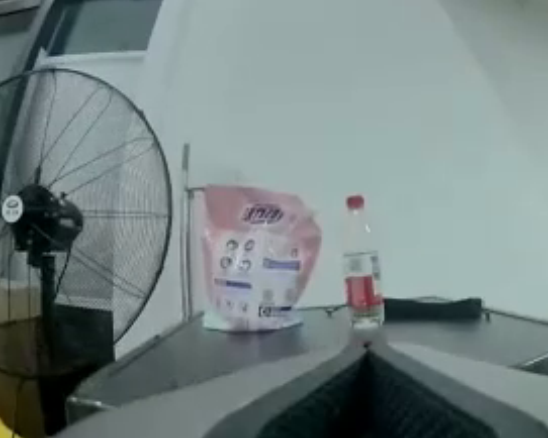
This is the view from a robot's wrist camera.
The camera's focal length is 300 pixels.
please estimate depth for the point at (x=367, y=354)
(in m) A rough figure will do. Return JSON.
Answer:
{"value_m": 0.10}
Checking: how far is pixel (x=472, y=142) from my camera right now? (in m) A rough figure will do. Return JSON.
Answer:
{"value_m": 1.02}
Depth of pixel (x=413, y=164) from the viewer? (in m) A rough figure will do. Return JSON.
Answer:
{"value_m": 1.02}
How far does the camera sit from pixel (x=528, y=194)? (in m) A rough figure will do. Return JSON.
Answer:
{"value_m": 0.99}
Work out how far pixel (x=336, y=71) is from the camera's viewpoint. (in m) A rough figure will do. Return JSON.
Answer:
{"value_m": 1.06}
